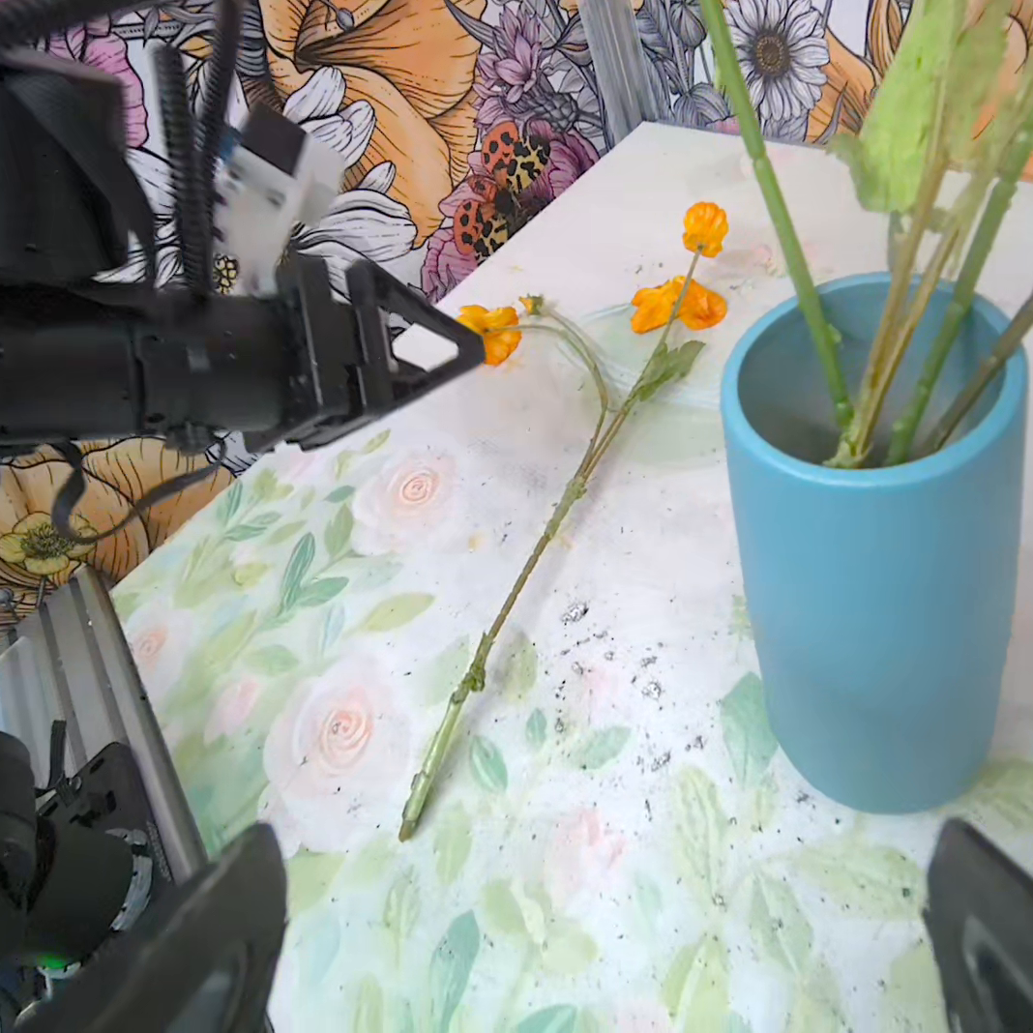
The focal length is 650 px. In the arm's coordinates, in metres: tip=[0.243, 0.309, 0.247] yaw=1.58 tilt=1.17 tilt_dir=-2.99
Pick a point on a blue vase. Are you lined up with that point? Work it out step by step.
Blue vase: pixel (877, 555)
Where the gripper would land if lowered straight down: (775, 982)
Offset right in the picture: about 0.057 m
Offset up in the picture: about 0.066 m
Picture right, in the arm's axes = (cos(yaw), sin(yaw)) = (cos(1.58), sin(1.58)) = (-0.009, 1.000)
Picture up, in the arm's axes = (-sin(yaw), cos(yaw)) = (-1.000, -0.009)
Move = offset right * picture right + offset up * picture up = 0.057 * (-0.009, 1.000) + 0.066 * (-1.000, -0.009) = (-0.067, 0.056) m
New position = tip + move = (0.243, 0.309) + (-0.067, 0.056) = (0.176, 0.365) m
Distance to move = sqrt((-0.067)^2 + 0.056^2) = 0.087 m
Lined up (within 0.02 m)? 0.087 >= 0.02, so no
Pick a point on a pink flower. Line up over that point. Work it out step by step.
Pink flower: pixel (336, 752)
Where the gripper would land if lowered straight down: (775, 982)
Offset right in the picture: about -0.249 m
Offset up in the picture: about 0.114 m
Picture right, in the arm's axes = (cos(yaw), sin(yaw)) = (cos(1.58), sin(1.58)) = (-0.009, 1.000)
Picture up, in the arm's axes = (-sin(yaw), cos(yaw)) = (-1.000, -0.009)
Move = offset right * picture right + offset up * picture up = -0.249 * (-0.009, 1.000) + 0.114 * (-1.000, -0.009) = (-0.112, -0.250) m
New position = tip + move = (0.243, 0.309) + (-0.112, -0.250) = (0.131, 0.059) m
Distance to move = sqrt((-0.112)^2 + (-0.250)^2) = 0.274 m
Lined up to begin with (within 0.02 m)? 0.274 >= 0.02, so no
